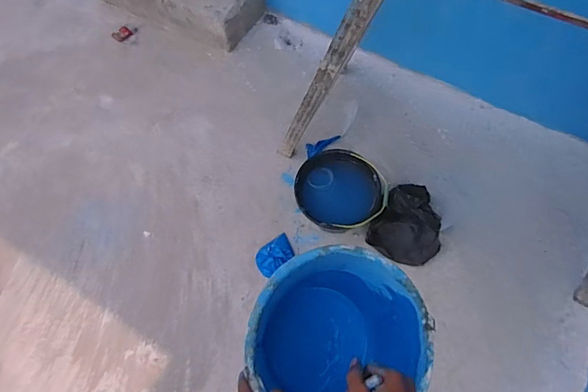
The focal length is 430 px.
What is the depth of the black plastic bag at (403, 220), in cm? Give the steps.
Opposite edges: (406, 183), (406, 266)
Real size: about 27.7 cm
Size in the image = 266 - 183 = 83 px
Depth = focal length * real size / size in the image = 430 * 27.7 / 83 = 143.5 cm
